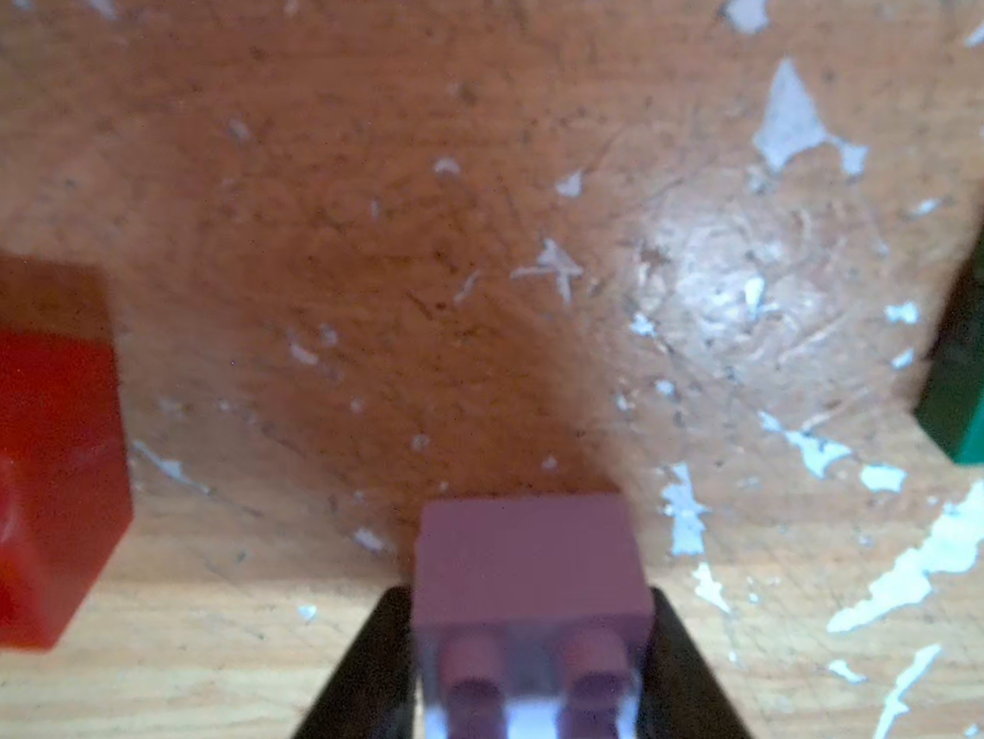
Q: Say how far the tool tip is from the lilac lego brick at pixel <532, 616>.
A: 1.0 inches
